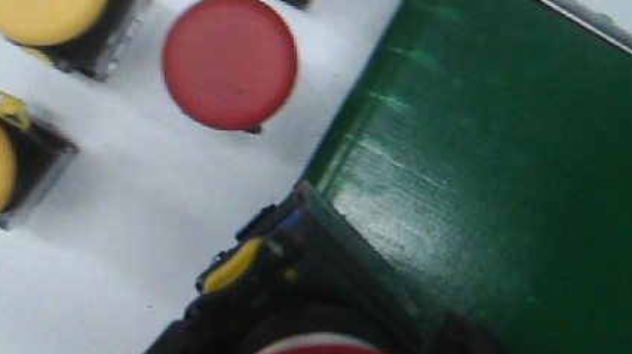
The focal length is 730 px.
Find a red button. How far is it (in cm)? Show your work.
Pixel: (227, 58)
Edge pixels: (182, 14), (276, 109)
Size in the image = sqrt((276 - 182)**2 + (109 - 14)**2) = 134 px
Real size ~ 3.6 cm
Depth = focal length * real size / size in the image = 730 * 3.6 / 134 = 19.6 cm
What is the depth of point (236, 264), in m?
0.13
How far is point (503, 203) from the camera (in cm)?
21.8
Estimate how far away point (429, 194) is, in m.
0.22
